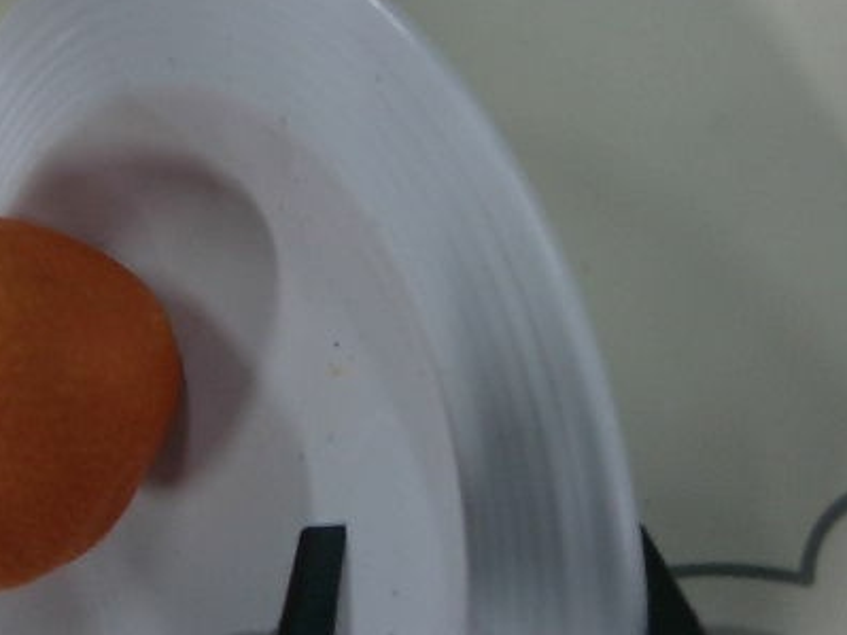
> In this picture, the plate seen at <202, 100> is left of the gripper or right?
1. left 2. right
1
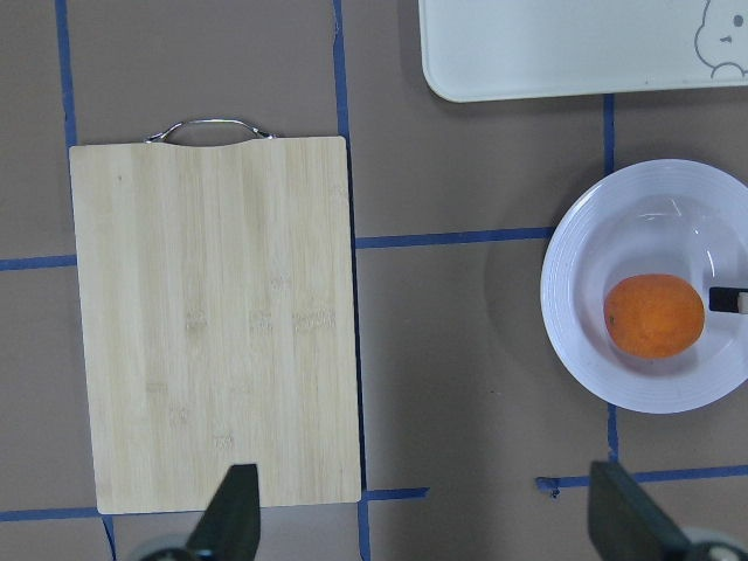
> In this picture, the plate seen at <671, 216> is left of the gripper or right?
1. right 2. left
1
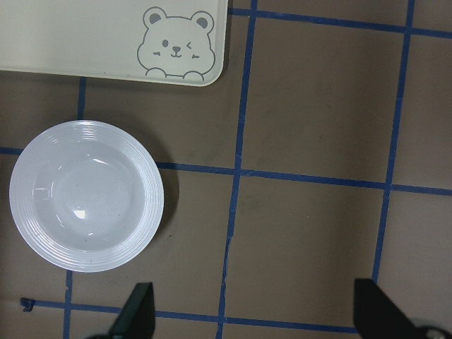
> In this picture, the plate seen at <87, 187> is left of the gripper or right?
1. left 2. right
1
